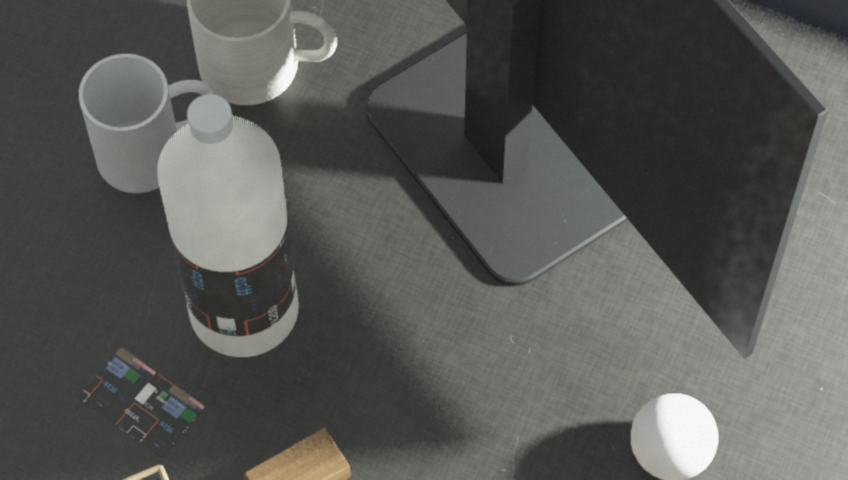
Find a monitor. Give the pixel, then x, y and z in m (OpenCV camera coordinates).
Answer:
[633, 122], at (0.149, -0.084, 1.604)

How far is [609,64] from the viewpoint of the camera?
62.37 inches

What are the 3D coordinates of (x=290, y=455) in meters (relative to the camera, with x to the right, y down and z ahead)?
(-0.102, 0.165, 1.726)

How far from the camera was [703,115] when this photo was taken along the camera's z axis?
149.1 cm

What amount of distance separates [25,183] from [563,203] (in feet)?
1.458

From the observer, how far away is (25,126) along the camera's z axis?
1.886 meters

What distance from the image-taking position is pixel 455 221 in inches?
72.15

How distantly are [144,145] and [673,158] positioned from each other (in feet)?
1.485

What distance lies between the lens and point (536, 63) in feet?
5.606

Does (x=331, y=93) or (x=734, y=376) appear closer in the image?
(x=734, y=376)

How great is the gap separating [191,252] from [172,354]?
0.577 ft

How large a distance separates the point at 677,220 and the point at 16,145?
1.908 feet

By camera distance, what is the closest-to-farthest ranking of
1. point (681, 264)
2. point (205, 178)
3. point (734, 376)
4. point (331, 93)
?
1. point (205, 178)
2. point (681, 264)
3. point (734, 376)
4. point (331, 93)

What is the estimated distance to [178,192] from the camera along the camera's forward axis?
1.579 m

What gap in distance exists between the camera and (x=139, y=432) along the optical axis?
1761 mm

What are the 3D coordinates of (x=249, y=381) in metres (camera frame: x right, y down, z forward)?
(-0.138, 0.112, 1.781)

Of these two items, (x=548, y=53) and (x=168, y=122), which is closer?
(x=548, y=53)

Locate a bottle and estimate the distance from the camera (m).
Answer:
(229,229), 1.593 m

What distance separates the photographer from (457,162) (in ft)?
6.093
